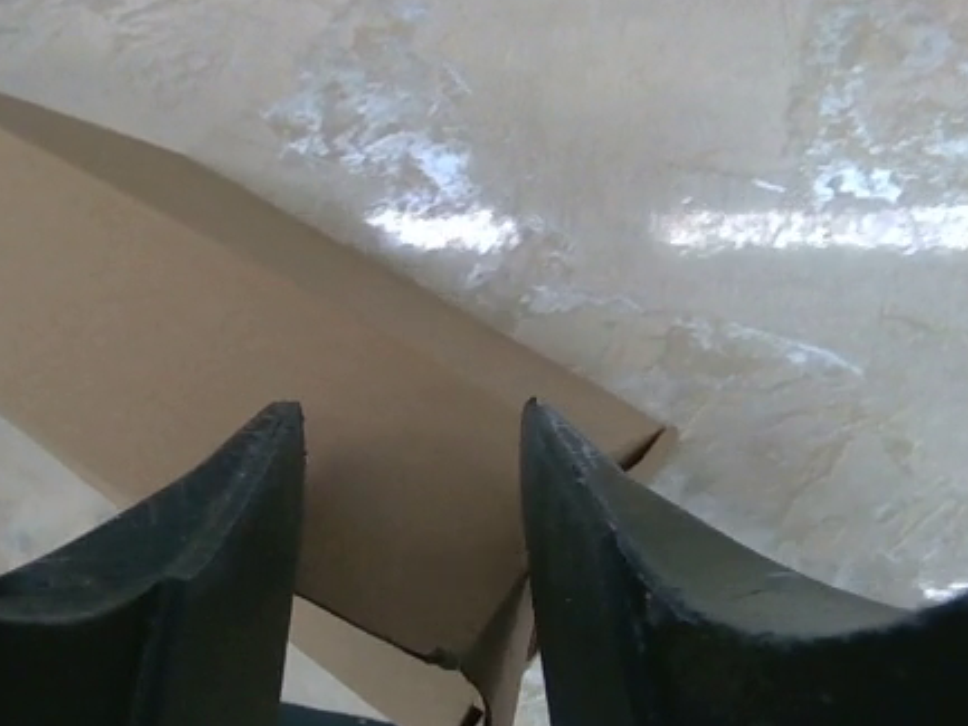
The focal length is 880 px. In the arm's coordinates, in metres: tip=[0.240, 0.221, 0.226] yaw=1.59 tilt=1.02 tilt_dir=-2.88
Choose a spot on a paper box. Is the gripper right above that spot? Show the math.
Paper box: at (86, 280)
Where the gripper would land: (459, 421)
Offset right in the picture ≈ -0.089 m
Offset up in the picture ≈ 0.032 m
Picture right, in the arm's axes = (cos(yaw), sin(yaw)) = (cos(1.59), sin(1.59)) = (-0.019, 1.000)
Picture up, in the arm's axes = (-sin(yaw), cos(yaw)) = (-1.000, -0.019)
Move = offset right * picture right + offset up * picture up = -0.089 * (-0.019, 1.000) + 0.032 * (-1.000, -0.019) = (-0.030, -0.090) m
Target = tip + move = (0.240, 0.221) + (-0.030, -0.090) = (0.210, 0.131) m
Length of the move = sqrt((-0.030)^2 + (-0.090)^2) = 0.095 m
Lined up (within 0.02 m)? 0.095 >= 0.02, so no
